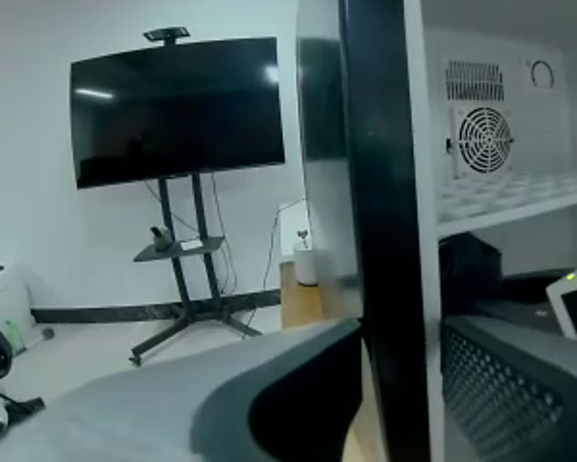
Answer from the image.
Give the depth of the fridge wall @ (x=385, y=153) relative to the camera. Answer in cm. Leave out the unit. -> 8.3
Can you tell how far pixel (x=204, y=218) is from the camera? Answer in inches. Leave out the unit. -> 74.7
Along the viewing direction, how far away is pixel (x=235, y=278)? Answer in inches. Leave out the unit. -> 84.6
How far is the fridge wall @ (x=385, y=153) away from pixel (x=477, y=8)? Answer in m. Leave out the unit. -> 0.268
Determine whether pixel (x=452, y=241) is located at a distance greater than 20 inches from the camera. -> no
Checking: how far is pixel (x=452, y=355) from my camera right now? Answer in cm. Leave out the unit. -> 9.9
